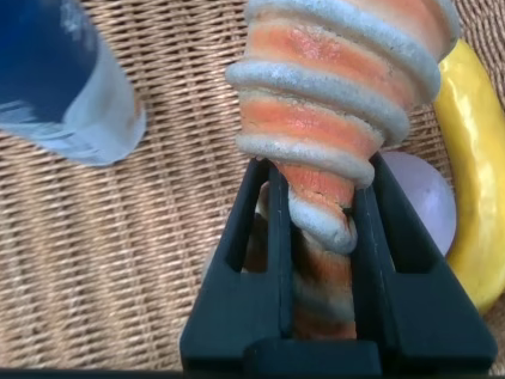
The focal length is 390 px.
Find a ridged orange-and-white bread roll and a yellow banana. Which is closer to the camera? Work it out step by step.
Ridged orange-and-white bread roll: pixel (352, 16), depth ≈ 8.6 cm
Yellow banana: pixel (482, 255), depth ≈ 21.3 cm
Depths: 8.6 < 21.3
Closer: ridged orange-and-white bread roll
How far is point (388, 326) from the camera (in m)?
0.07
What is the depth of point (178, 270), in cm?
22.1
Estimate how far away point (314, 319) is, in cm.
9.9
